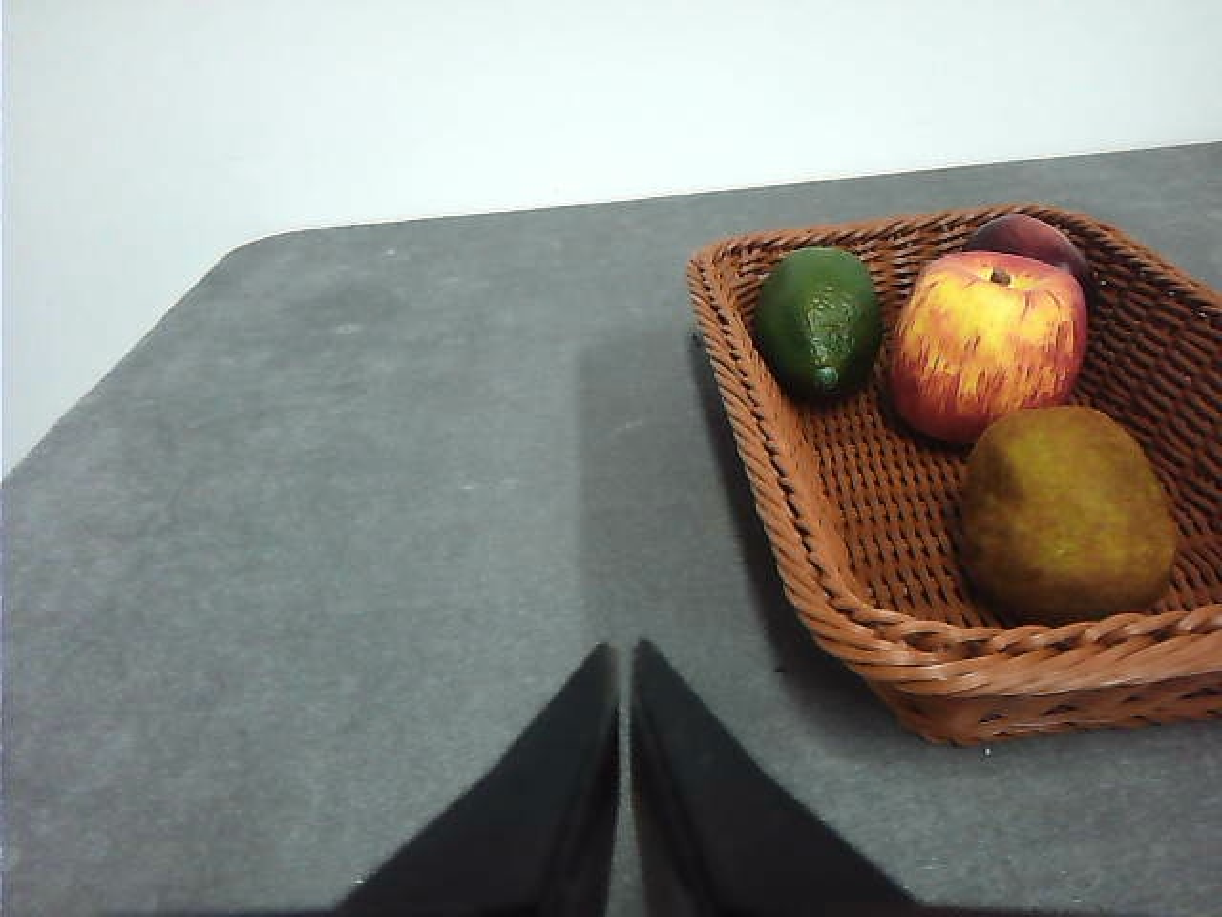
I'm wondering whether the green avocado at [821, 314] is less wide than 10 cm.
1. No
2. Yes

2. Yes

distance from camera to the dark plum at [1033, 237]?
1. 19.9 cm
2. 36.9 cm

2. 36.9 cm

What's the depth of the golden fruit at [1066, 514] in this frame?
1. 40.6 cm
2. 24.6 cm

2. 24.6 cm

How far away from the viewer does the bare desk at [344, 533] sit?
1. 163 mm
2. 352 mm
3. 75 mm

2. 352 mm

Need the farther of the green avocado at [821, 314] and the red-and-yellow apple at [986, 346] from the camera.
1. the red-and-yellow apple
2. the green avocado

2. the green avocado

